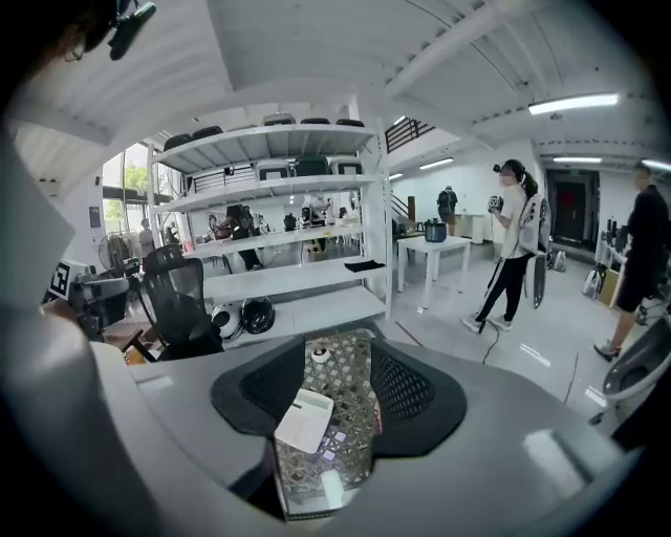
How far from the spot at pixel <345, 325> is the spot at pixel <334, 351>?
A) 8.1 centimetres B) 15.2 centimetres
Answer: B)
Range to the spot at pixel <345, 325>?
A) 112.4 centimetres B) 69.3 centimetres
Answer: B)
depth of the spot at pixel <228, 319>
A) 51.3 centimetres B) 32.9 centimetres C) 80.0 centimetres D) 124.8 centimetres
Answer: D)
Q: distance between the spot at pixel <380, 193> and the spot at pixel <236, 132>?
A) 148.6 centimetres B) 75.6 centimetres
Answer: A)
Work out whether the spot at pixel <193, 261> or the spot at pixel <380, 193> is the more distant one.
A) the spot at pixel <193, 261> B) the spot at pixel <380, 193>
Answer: B)
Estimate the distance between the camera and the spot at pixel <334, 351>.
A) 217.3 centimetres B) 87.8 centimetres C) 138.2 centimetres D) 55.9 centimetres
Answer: D)
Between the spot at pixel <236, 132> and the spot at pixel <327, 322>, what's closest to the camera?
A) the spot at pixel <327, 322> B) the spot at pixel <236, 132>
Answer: B)
